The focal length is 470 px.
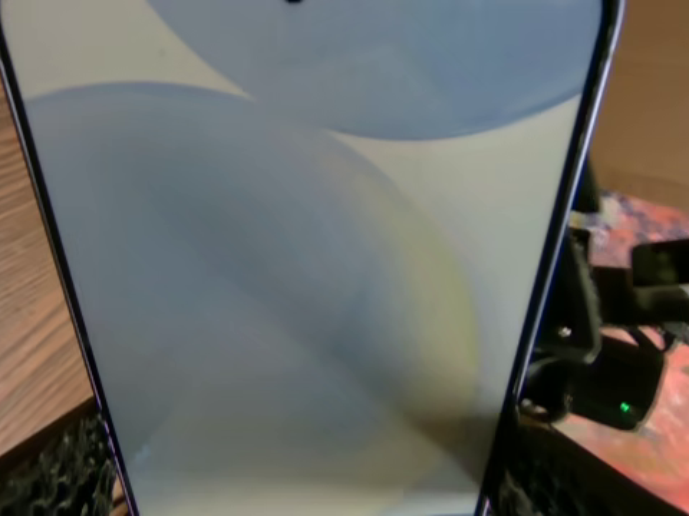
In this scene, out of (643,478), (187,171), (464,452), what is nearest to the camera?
(187,171)

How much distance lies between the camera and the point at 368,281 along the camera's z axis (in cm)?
7.0

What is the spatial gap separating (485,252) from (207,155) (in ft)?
0.136

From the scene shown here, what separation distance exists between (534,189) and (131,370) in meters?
0.069

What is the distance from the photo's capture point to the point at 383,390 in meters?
0.079

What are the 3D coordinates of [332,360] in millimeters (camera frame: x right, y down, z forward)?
(-2, 17, 77)

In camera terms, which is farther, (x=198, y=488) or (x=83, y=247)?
(x=198, y=488)

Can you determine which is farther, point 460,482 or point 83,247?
point 460,482

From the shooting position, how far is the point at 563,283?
267 millimetres

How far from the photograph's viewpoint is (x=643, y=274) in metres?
0.316

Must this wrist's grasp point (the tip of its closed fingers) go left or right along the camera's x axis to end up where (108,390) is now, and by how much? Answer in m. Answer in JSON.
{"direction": "left", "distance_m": 0.034}

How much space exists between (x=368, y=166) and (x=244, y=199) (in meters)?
0.018

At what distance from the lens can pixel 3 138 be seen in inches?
6.51

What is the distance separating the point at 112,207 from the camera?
0.065 meters

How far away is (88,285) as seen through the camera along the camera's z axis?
7.0 centimetres

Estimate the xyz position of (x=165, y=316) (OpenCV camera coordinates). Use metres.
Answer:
(-0.029, 0.009, 0.073)

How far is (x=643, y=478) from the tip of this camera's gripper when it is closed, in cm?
138.6

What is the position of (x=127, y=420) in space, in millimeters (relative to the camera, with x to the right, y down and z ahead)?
(-39, 29, 81)

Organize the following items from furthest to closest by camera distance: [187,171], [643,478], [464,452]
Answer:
1. [643,478]
2. [464,452]
3. [187,171]

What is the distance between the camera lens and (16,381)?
8.16 inches

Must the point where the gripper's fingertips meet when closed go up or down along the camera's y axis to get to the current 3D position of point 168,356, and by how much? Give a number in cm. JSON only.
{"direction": "up", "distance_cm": 1.8}

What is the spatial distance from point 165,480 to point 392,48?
87 mm

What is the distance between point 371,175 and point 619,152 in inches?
35.42

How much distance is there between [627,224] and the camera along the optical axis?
2.888 feet

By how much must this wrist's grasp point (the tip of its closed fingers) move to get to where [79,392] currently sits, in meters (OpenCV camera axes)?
(-0.138, 0.040, 0.150)

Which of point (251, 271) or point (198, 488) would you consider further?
point (198, 488)

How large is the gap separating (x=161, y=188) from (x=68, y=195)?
0.014 meters
